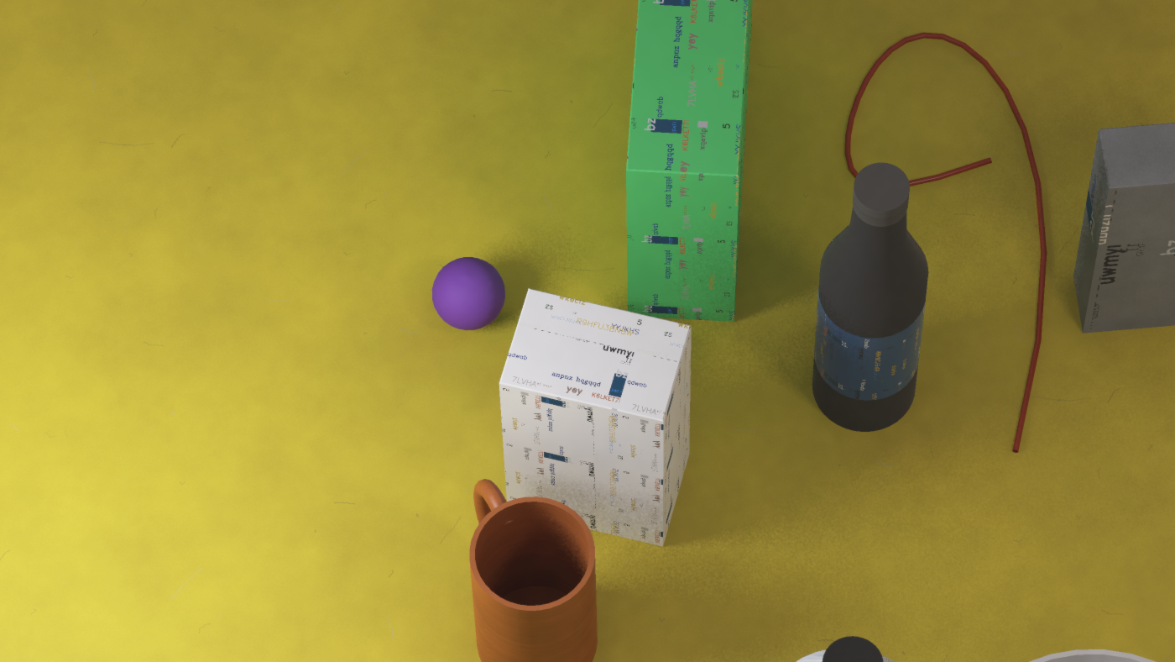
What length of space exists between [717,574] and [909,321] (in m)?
0.188

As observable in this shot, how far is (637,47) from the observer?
249.6 cm

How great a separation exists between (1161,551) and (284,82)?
0.599m

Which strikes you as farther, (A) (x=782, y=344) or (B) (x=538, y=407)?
(A) (x=782, y=344)

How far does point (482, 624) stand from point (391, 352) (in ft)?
0.716

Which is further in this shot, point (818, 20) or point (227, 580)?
point (818, 20)

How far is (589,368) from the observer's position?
2.414 meters

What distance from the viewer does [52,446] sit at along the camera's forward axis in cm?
257.4

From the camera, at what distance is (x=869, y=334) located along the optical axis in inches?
97.11

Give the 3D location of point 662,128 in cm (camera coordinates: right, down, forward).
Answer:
(4.2, -11.2, 247.1)

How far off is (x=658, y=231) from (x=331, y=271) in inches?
8.71

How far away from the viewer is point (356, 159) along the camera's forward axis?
266.2cm

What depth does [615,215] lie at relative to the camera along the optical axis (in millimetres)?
2641

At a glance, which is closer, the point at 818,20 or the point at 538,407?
the point at 538,407

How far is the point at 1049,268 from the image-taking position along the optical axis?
2.621 metres

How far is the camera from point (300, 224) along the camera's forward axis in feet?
8.665

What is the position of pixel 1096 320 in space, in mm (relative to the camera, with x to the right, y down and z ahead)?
(296, -6, 2586)
